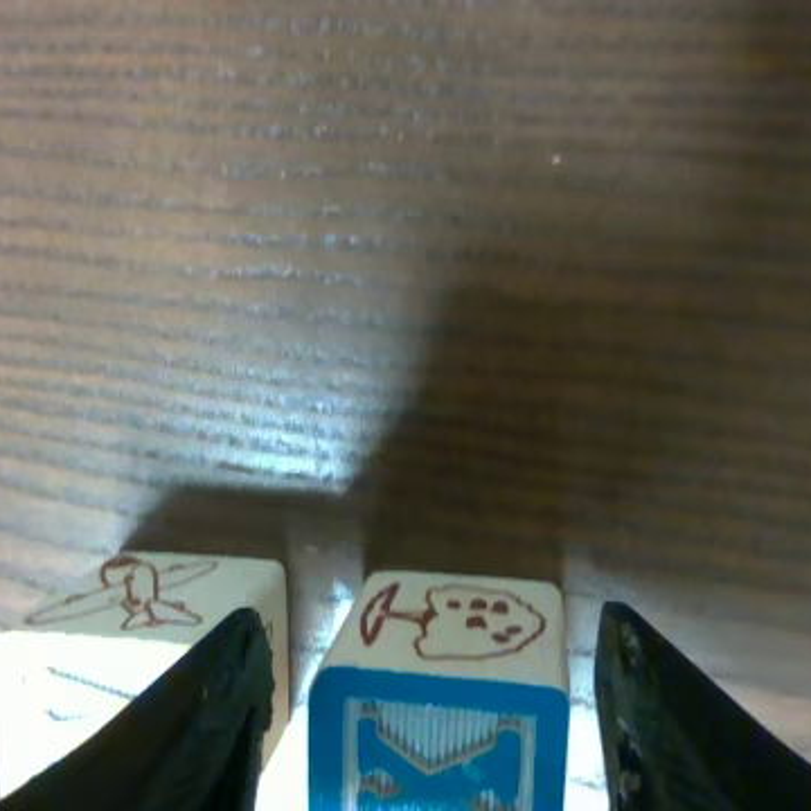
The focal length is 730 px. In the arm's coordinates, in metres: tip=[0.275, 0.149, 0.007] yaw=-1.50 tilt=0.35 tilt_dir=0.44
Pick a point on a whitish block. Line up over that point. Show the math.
Whitish block: at (438, 690)
Spot straight below the gripper: (417, 670)
Gap right in the image ≈ 0.004 m
Gap up in the image ≈ 0.004 m
Image right, in the arm's axes = (cos(yaw), sin(yaw)) = (cos(-1.50), sin(-1.50)) = (0.071, -0.997)
Image up, in the arm's axes = (-sin(yaw), cos(yaw)) = (0.997, 0.071)
Move = gap right × image right + gap up × image up = 0.004 × (0.071, -0.997) + 0.004 × (0.997, 0.071) = (0.004, -0.004) m
New position = tip + move = (0.275, 0.149) + (0.004, -0.004) = (0.279, 0.145) m
Distance to move = √(0.004² + (-0.004)²) = 0.006 m
Lined up before moving (within 0.02 m)? 0.006 < 0.02, so yes
